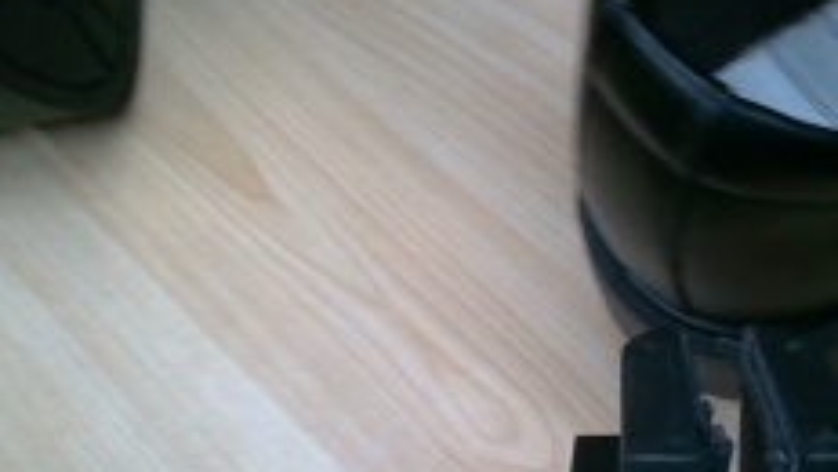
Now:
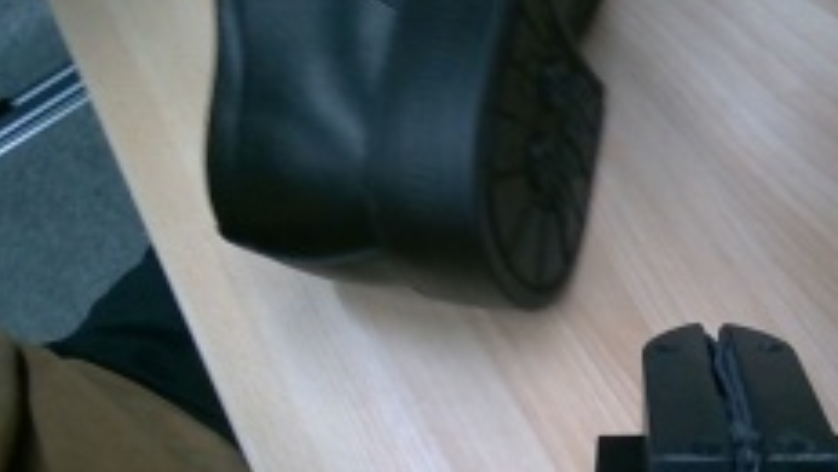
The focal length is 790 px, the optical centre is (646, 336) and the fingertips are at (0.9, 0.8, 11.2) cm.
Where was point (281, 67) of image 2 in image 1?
out of view
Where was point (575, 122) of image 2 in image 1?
out of view
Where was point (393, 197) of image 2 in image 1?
out of view
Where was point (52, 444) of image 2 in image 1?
out of view
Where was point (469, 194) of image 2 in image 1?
out of view
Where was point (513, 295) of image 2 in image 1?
[37, 96]
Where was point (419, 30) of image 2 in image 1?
out of view
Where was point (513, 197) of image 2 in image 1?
out of view
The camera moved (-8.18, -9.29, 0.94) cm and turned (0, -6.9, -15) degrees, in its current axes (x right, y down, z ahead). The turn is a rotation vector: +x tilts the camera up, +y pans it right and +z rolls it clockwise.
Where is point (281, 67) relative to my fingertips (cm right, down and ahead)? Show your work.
Match in image 1: out of view, so can't triangulate
Depth by eye ~ 20.6 cm
Right of the camera = (x - centre x) * depth / focal length = (281 - 646) * 20.6 / 790 = -9.5 cm
Down from the camera = (y - centre y) * depth / focal length = (67 - 336) * 20.6 / 790 = -7.0 cm
Offset = (right, down, depth) - fingertips = (-9.5, -7.0, 20.6) - (0.9, 0.8, 11.2) = (-10.4, -7.8, 9.4) cm
Would the fingertips close on that exact spot? no
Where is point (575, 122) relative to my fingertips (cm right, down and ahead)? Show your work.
Match in image 1: out of view, so can't triangulate
Depth by eye ~ 24.1 cm
Right of the camera = (x - centre x) * depth / focal length = (575 - 646) * 24.1 / 790 = -2.2 cm
Down from the camera = (y - centre y) * depth / focal length = (122 - 336) * 24.1 / 790 = -6.5 cm
Offset = (right, down, depth) - fingertips = (-2.2, -6.5, 24.1) - (0.9, 0.8, 11.2) = (-3.1, -7.3, 12.9) cm
Would the fingertips close on that exact spot? no
